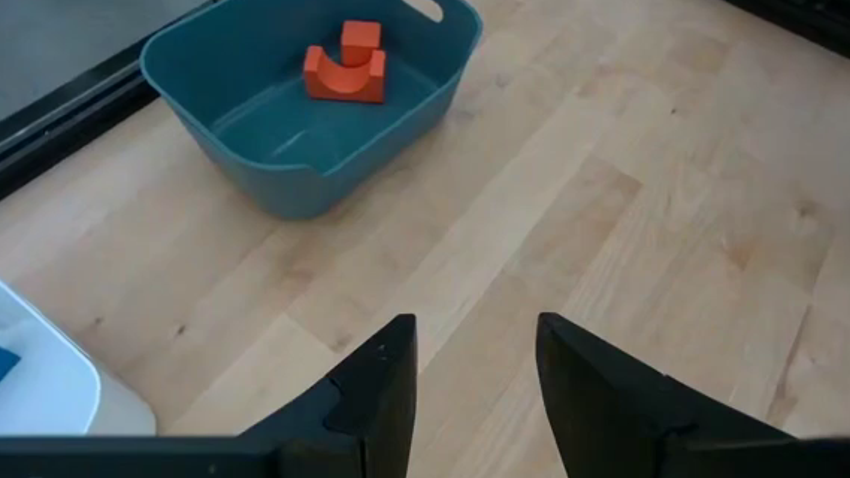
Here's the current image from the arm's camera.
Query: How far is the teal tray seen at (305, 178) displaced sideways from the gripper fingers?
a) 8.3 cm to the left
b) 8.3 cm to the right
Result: a
